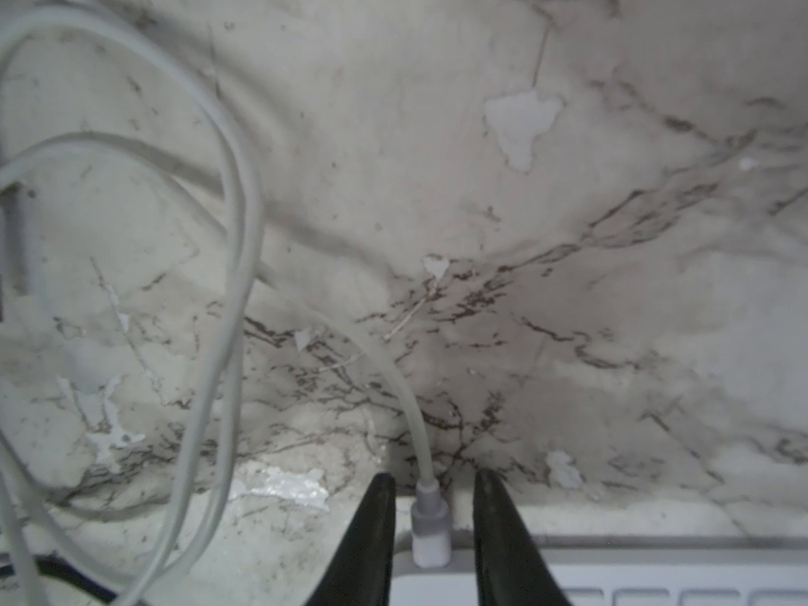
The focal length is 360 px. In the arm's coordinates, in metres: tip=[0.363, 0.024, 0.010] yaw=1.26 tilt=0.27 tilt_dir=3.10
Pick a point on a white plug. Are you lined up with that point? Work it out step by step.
White plug: pixel (431, 534)
Spot straight below the gripper: (426, 496)
Gap right in the image ≈ 0.001 m
Gap up in the image ≈ -0.008 m
Image right, in the arm's axes = (cos(yaw), sin(yaw)) = (cos(1.26), sin(1.26)) = (0.306, 0.952)
Image up, in the arm's axes = (-sin(yaw), cos(yaw)) = (-0.952, 0.306)
Move = gap right × image right + gap up × image up = 0.001 × (0.306, 0.952) + (-0.008) × (-0.952, 0.306) = (0.008, -0.001) m
Target = tip + move = (0.363, 0.024) + (0.008, -0.001) = (0.371, 0.023) m
Distance to move = √(0.008² + (-0.001)²) = 0.008 m
Lined up (within 0.02 m)? 0.008 < 0.02, so yes
